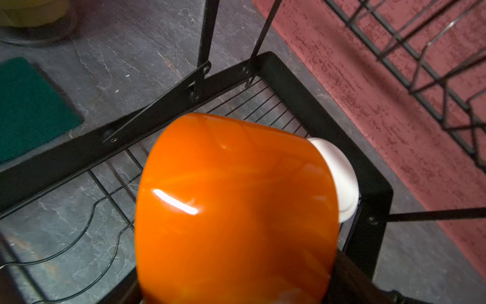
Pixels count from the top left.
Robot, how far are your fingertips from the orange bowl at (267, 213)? 45 millimeters.
